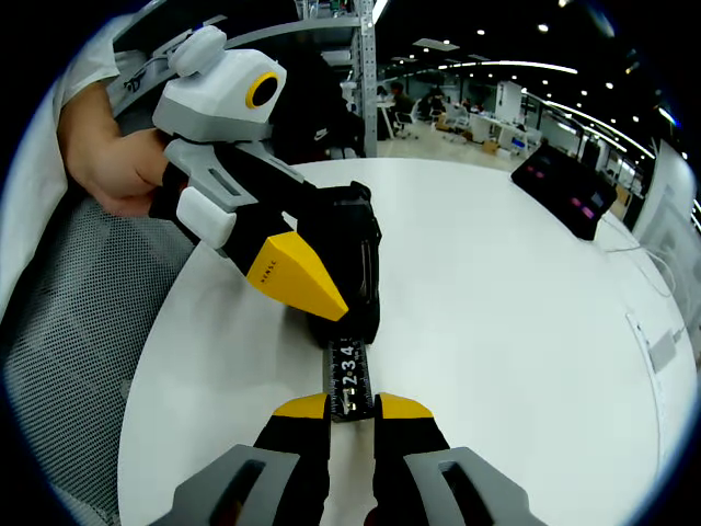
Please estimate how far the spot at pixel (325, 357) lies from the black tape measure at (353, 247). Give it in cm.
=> approximately 7.8 cm
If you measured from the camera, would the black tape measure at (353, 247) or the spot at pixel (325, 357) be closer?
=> the black tape measure at (353, 247)
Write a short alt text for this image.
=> Two yellow-tipped grippers pull out a tape measure over a white table.
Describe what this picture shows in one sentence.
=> Above a white table in an office, a hand-held gripper with yellow tips holds a black tape measure while another yellow-tipped gripper is at the end of its pulled-out tape.
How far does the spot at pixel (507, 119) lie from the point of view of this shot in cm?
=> approximately 301.4 cm
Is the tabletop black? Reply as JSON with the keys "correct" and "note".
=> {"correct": false, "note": "The tabletop is white, not black."}
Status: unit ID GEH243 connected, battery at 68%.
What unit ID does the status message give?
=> GEH243
